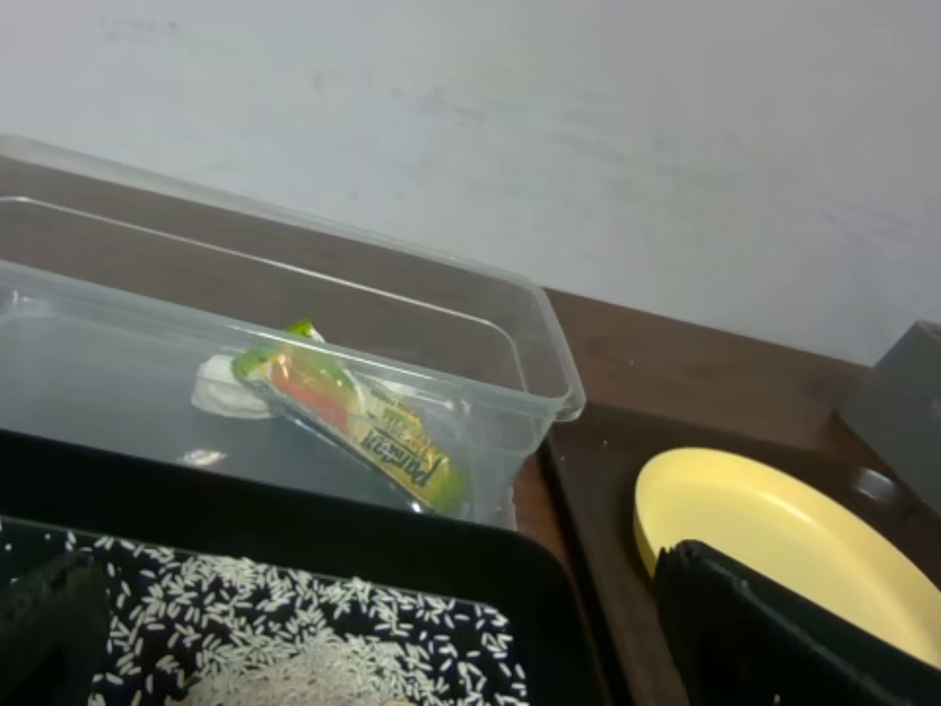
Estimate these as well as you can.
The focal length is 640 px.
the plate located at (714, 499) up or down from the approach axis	down
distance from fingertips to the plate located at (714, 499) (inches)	15
